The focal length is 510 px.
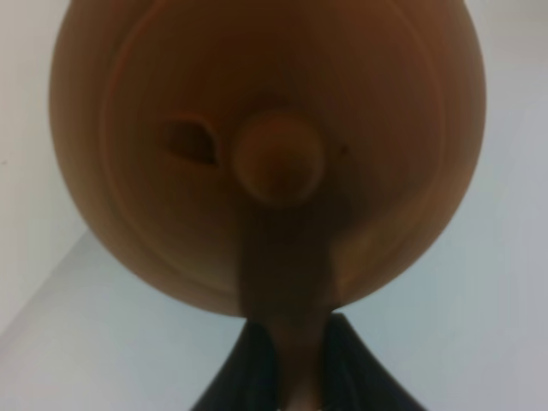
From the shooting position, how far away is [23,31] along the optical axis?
23.0cm

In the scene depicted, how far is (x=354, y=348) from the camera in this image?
0.096m

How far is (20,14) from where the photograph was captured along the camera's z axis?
223mm

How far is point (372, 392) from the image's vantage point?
0.270ft
